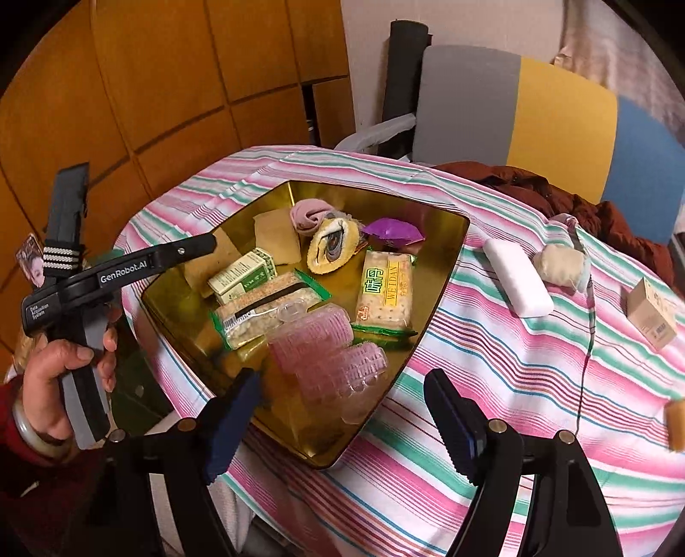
What is the direct line distance between the green-and-white box located at x=240, y=274 and the gold tin tray located at x=445, y=240?
23.2 centimeters
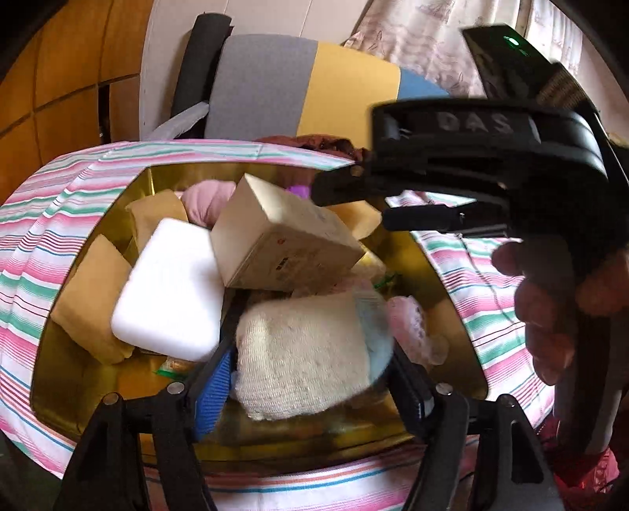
What is the direct line distance between the spot at pixel x=219, y=159 and the spot at pixel x=130, y=252?
23.0 centimeters
